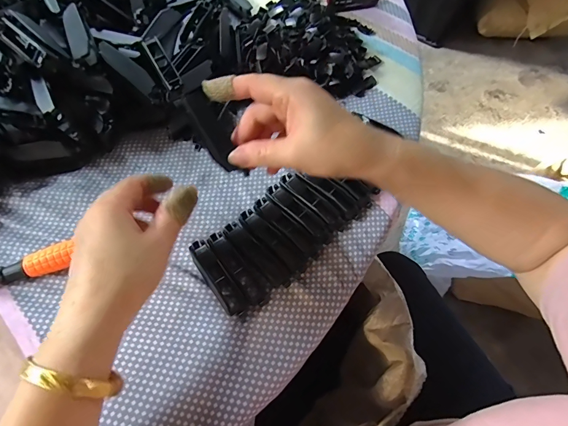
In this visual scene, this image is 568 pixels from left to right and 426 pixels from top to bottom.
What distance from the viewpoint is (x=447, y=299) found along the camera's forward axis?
111.8cm

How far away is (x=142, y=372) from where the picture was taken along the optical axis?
0.880 ft

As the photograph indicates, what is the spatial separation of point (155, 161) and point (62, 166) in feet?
0.292

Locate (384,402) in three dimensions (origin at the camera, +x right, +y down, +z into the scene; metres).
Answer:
(0.141, 0.266, 0.484)

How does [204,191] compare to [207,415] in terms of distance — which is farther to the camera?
[204,191]

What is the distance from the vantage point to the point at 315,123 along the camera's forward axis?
23.6cm

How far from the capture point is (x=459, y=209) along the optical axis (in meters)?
0.281

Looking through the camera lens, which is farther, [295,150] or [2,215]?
[2,215]

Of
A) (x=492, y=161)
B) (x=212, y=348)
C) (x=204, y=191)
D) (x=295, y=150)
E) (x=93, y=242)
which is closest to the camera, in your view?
(x=93, y=242)

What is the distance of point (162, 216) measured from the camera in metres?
0.229

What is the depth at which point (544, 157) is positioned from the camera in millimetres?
1397

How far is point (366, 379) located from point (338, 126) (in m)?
0.433

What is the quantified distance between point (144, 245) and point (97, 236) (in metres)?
0.026

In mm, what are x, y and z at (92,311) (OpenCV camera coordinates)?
(-102, 52, 184)

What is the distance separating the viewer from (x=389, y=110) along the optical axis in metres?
0.398

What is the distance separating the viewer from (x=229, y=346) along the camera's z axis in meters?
0.278

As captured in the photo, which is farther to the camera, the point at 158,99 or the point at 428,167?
the point at 158,99

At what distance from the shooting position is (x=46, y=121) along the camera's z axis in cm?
31.6

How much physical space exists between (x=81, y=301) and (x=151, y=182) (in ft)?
0.358

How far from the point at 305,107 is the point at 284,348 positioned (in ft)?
0.613

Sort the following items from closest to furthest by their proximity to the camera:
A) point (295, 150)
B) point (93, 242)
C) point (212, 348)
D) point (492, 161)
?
1. point (93, 242)
2. point (295, 150)
3. point (212, 348)
4. point (492, 161)

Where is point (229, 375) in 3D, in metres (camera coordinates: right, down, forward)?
(-0.042, 0.126, 0.268)

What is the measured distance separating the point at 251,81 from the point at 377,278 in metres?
0.384
